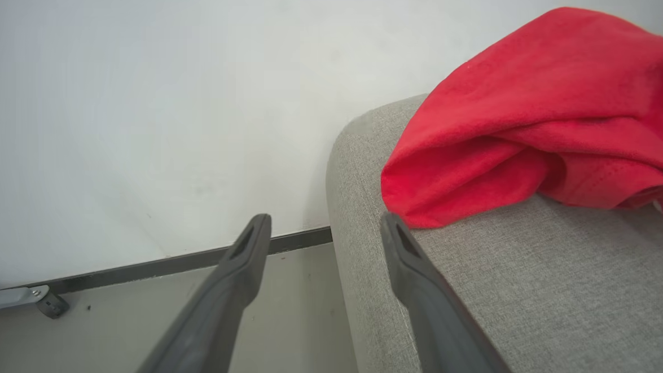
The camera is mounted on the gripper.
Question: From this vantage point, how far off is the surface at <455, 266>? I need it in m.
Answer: Roughly 0.163 m

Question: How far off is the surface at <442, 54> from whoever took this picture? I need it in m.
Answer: Roughly 0.428 m

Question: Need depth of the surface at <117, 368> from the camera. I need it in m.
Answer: Roughly 0.483 m

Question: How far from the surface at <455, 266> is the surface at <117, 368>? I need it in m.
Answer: Roughly 0.652 m

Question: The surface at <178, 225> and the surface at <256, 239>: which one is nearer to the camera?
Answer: The surface at <256, 239>

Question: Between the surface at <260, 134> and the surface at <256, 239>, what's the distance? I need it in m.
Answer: Roughly 0.410 m

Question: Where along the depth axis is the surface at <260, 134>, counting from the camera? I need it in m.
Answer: Roughly 0.478 m

